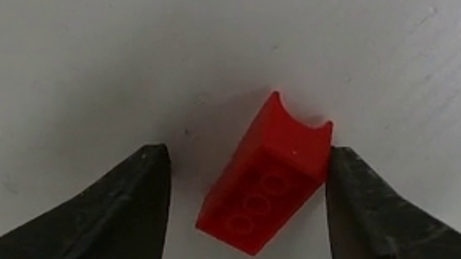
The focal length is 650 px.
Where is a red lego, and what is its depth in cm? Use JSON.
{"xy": [276, 170], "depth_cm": 13.3}
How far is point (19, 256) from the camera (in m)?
0.084
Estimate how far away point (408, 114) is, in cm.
14.8
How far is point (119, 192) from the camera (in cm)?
11.1
